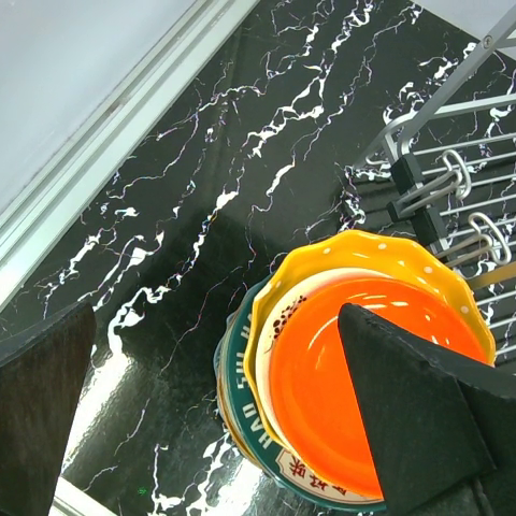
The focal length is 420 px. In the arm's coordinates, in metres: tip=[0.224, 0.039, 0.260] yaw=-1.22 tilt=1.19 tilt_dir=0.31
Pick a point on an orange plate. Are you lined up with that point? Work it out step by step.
Orange plate: at (313, 395)
Where the gripper would land if lowered vertically: (190, 369)
Offset right in the picture ≈ 0.084 m
Offset up in the picture ≈ -0.023 m
Picture right, in the arm's axes = (cos(yaw), sin(yaw)) = (cos(-1.22), sin(-1.22)) = (0.344, -0.939)
Picture up, in the arm's axes = (-sin(yaw), cos(yaw)) = (0.939, 0.344)
Move = offset right × picture right + offset up × picture up = 0.084 × (0.344, -0.939) + (-0.023) × (0.939, 0.344) = (0.007, -0.087) m
New position = tip + move = (0.224, 0.039) + (0.007, -0.087) = (0.231, -0.048) m
Distance to move = √(0.007² + (-0.087)²) = 0.087 m
Lined up (within 0.02 m)? 0.087 ≥ 0.02, so no
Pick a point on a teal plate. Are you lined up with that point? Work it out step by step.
Teal plate: at (280, 462)
Where the gripper would land if lowered vertically: (190, 369)
Offset right in the picture ≈ 0.066 m
Offset up in the picture ≈ -0.071 m
Picture right, in the arm's axes = (cos(yaw), sin(yaw)) = (cos(-1.22), sin(-1.22)) = (0.344, -0.939)
Picture up, in the arm's axes = (-sin(yaw), cos(yaw)) = (0.939, 0.344)
Move = offset right × picture right + offset up × picture up = 0.066 × (0.344, -0.939) + (-0.071) × (0.939, 0.344) = (-0.044, -0.086) m
New position = tip + move = (0.224, 0.039) + (-0.044, -0.086) = (0.180, -0.047) m
Distance to move = √((-0.044)² + (-0.086)²) = 0.097 m
Lined up (within 0.02 m)? 0.097 ≥ 0.02, so no
